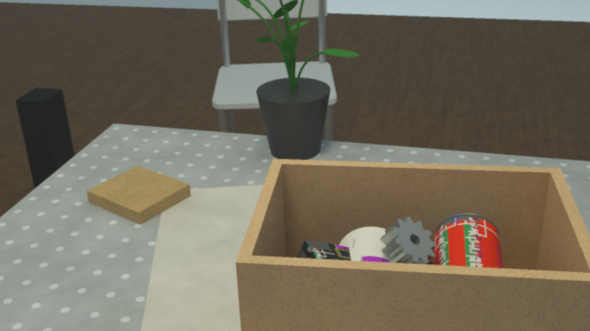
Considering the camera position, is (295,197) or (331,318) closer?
(331,318)

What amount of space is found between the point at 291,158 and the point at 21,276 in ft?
1.494

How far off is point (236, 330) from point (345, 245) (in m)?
0.165

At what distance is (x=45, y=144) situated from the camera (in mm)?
2435

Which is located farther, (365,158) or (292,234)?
(365,158)

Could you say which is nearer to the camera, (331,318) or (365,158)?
(331,318)

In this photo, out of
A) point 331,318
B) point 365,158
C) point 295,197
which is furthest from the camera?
point 365,158

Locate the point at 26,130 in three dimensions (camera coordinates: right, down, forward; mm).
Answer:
(-918, -121, 2428)

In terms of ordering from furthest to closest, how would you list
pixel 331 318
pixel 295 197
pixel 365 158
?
pixel 365 158 → pixel 295 197 → pixel 331 318

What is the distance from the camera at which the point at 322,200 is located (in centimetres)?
78.2

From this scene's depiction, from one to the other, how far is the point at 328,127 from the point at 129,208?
5.241 feet

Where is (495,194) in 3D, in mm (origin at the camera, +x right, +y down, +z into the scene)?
(210, 31, 752)

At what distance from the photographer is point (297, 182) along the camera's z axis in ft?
2.548

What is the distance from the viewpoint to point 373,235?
2.348 feet

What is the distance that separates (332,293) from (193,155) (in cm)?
63.4

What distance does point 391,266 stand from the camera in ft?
1.942

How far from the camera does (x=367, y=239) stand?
70.9 centimetres

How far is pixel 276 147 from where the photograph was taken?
115.8 cm

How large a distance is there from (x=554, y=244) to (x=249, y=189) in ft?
1.622

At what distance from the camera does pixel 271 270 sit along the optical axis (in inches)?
23.72

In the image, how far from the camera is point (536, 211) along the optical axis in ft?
2.477

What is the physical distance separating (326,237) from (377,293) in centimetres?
20.9

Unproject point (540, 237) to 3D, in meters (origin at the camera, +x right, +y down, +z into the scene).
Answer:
(0.262, 0.077, 0.768)
